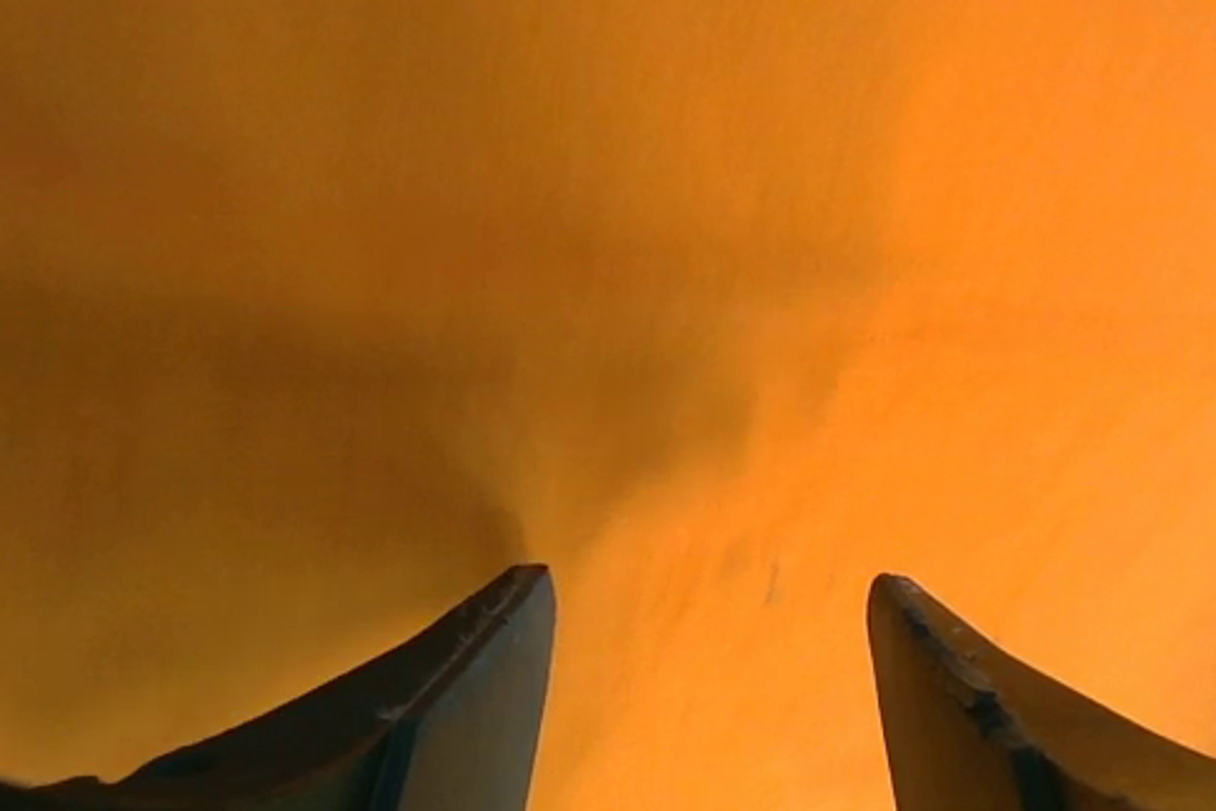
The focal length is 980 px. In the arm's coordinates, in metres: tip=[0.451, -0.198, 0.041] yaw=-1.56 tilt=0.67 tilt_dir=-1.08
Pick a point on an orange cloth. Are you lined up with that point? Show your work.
Orange cloth: at (714, 236)
Where the gripper would land if it went straight down: (642, 526)
Gap right in the image ≈ 0.015 m
Gap up in the image ≈ 0.046 m
Image right, in the arm's axes = (cos(yaw), sin(yaw)) = (cos(-1.56), sin(-1.56)) = (0.011, -1.000)
Image up, in the arm's axes = (-sin(yaw), cos(yaw)) = (1.000, 0.011)
Move = gap right * image right + gap up * image up = 0.015 * (0.011, -1.000) + 0.046 * (1.000, 0.011) = (0.046, -0.014) m
Target = tip + move = (0.451, -0.198) + (0.046, -0.014) = (0.497, -0.212) m
Distance to move = sqrt(0.046^2 + (-0.014)^2) = 0.048 m
Lined up (within 0.02 m)? 0.048 >= 0.02, so no
